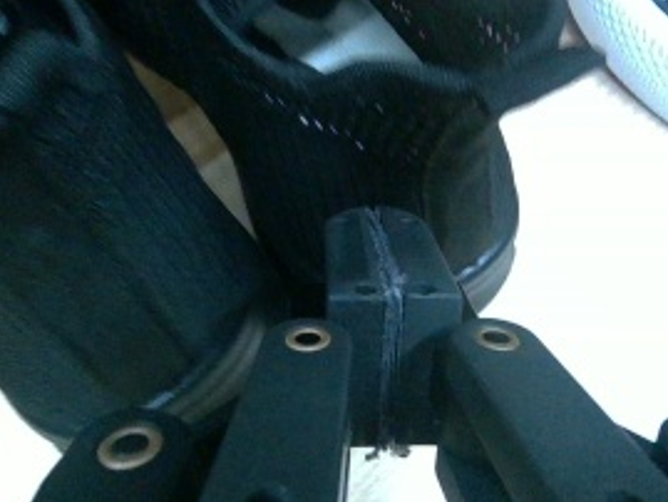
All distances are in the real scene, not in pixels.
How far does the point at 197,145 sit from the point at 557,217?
146mm

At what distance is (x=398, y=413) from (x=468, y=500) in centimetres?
1.7

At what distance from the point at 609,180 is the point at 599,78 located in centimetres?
5.2

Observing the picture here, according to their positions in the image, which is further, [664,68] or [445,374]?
[664,68]

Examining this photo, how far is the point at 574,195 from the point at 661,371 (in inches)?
2.74

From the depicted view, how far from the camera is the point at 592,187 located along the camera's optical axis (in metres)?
0.211

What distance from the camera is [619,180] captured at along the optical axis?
212mm

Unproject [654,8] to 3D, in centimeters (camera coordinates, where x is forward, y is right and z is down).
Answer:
(20.4, 12.2, -9.2)

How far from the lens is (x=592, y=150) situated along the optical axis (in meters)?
0.218

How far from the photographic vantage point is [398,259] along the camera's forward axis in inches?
3.46

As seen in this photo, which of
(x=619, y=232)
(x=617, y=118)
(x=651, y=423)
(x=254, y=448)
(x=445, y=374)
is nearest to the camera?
(x=254, y=448)

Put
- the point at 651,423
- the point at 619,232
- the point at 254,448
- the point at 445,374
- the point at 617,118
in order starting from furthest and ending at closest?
the point at 617,118 > the point at 619,232 > the point at 651,423 > the point at 445,374 > the point at 254,448

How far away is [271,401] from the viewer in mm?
62

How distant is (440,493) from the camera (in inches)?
6.63

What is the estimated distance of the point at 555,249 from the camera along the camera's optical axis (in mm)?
201

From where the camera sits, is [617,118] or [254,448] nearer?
[254,448]

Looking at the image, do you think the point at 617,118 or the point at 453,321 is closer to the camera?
the point at 453,321

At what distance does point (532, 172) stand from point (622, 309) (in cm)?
6.1

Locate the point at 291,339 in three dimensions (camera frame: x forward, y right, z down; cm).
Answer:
(7.4, -0.6, 1.2)

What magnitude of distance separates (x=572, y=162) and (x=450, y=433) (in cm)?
17.0

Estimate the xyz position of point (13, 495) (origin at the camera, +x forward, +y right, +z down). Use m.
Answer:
(0.172, -0.104, 0.079)

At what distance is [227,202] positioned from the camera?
21.4 centimetres

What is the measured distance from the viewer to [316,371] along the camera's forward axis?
6.7cm
